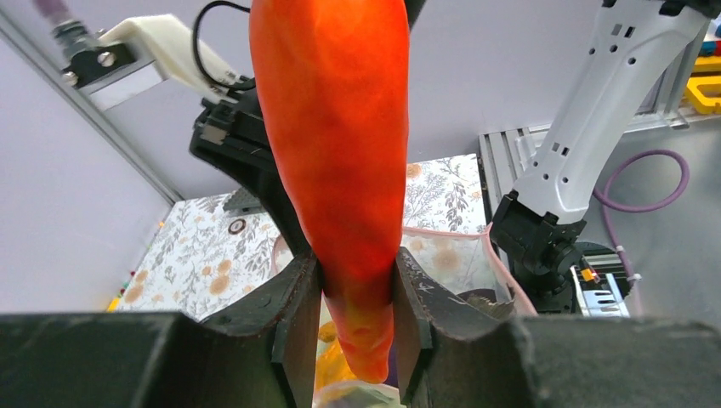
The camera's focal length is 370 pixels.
I want to know how far the surface at (x=702, y=246) is from the camera.
Answer:
Around 44.6 cm
Say the depth of the surface at (x=235, y=217).
Answer:
Around 77.5 cm
How far does the camera sit from the surface at (x=119, y=141)?
Answer:
Around 77.5 cm
What distance separates the surface at (x=380, y=359) from the camera?
Answer:
Around 16.4 cm
Work out whether the surface at (x=650, y=25) or the surface at (x=470, y=140) is the more distant one.
Answer:
The surface at (x=470, y=140)
What is the depth value of the surface at (x=247, y=203)?
Answer:
Around 75.5 cm
How far would I have to move to get from the surface at (x=702, y=246) to the surface at (x=247, y=203) in a straight line?
Answer:
Around 72.8 cm
